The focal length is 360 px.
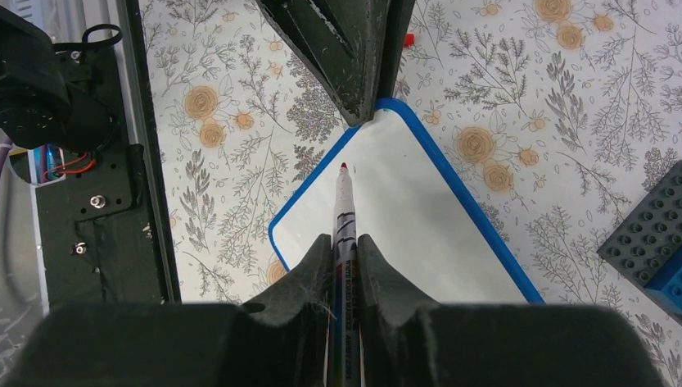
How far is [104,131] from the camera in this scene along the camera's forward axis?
1.238 ft

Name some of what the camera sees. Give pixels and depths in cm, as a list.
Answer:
- blue-grey studded baseplate (655, 235): 33.2 cm
- red-tipped marker (344, 202): 16.0 cm

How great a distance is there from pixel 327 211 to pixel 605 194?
29.3 centimetres

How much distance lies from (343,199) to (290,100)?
0.26 m

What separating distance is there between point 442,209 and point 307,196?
11.2cm

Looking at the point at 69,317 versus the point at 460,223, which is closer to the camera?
the point at 69,317

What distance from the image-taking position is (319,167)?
25.3 cm

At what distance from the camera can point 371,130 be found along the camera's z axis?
20.8 centimetres

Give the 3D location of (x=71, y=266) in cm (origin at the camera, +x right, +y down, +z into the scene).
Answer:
(-28.7, 7.7, 37.7)

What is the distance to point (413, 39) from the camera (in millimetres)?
390

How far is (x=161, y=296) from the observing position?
0.37m

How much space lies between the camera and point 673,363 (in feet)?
1.06

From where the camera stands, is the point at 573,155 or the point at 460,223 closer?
the point at 460,223

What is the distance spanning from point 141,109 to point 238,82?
116mm

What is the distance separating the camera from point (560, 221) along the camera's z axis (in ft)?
1.15

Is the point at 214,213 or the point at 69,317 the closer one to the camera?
the point at 69,317

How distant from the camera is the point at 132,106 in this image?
40.5 cm

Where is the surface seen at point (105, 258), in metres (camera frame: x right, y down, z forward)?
(-0.252, 0.070, 0.378)
